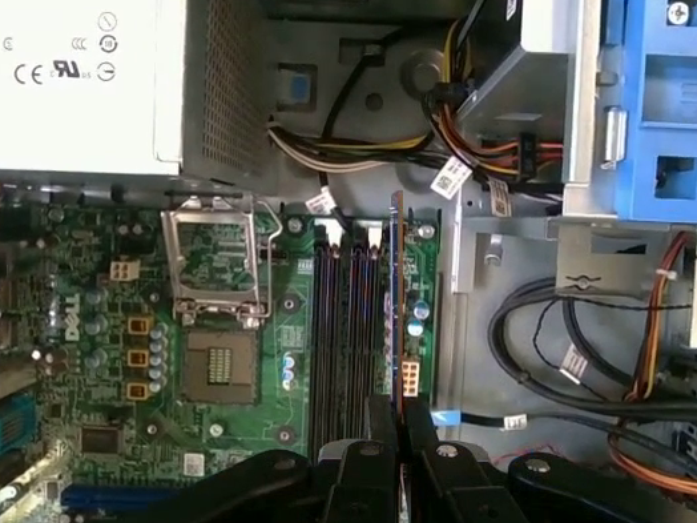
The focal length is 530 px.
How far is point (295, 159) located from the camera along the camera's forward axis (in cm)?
27.7

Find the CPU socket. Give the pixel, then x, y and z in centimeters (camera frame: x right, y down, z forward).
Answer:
(220, 367), at (-7.2, 5.9, 29.7)

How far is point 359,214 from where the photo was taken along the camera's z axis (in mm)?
298

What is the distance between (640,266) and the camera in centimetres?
24.3

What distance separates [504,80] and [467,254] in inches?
5.36

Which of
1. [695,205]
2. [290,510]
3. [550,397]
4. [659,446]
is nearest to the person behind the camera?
[290,510]

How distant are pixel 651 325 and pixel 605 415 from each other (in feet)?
0.224

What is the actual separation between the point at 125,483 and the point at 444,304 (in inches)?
8.28

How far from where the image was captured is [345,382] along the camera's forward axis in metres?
0.291

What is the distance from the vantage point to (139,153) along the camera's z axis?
146 mm

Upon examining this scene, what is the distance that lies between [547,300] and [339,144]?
5.65 inches

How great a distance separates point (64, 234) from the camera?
0.294m

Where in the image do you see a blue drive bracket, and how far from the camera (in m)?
(693, 72), 0.133 m

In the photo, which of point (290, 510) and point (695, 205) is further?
point (695, 205)

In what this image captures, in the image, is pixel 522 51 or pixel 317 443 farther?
pixel 317 443

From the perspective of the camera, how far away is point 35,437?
0.999 ft

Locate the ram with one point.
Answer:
(397, 310)

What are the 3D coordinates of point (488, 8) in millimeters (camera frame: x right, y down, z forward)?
(50, -90, 183)

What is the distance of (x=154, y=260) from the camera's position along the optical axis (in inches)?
11.56

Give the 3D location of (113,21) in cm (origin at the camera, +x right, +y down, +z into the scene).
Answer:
(-6.5, -6.6, 14.4)
